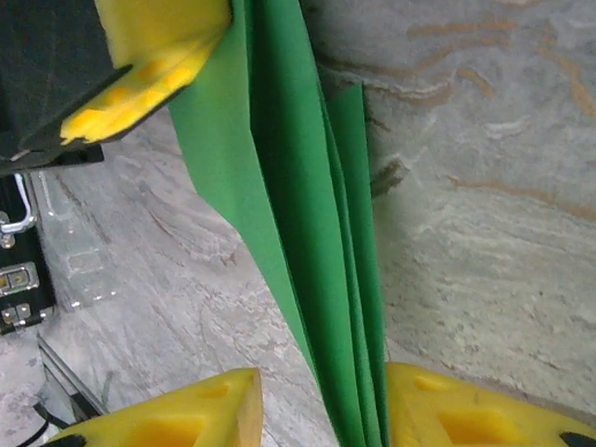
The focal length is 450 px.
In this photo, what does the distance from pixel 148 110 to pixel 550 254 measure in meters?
0.14

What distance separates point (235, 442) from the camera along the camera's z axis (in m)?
0.07

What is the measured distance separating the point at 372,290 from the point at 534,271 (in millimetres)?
37

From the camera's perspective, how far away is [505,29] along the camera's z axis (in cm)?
7.7

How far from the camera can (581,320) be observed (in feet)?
0.26

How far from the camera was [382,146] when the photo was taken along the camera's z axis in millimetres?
105

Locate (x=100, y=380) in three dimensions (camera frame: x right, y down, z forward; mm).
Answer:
(-174, 139, 406)

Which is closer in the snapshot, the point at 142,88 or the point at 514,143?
the point at 514,143

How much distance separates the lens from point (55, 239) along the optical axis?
0.41 metres

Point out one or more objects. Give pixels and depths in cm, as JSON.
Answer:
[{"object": "layered paper", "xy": [292, 171], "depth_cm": 12.2}]

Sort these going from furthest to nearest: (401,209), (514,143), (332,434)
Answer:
(332,434), (401,209), (514,143)

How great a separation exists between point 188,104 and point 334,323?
3.92 inches

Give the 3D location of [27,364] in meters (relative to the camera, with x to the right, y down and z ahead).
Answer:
(-0.393, 0.205, 0.669)

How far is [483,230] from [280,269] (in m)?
0.06

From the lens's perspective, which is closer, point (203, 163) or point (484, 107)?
point (484, 107)

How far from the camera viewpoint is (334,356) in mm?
114

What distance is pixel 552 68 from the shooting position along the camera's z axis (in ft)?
0.24

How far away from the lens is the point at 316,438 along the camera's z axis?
0.16 m
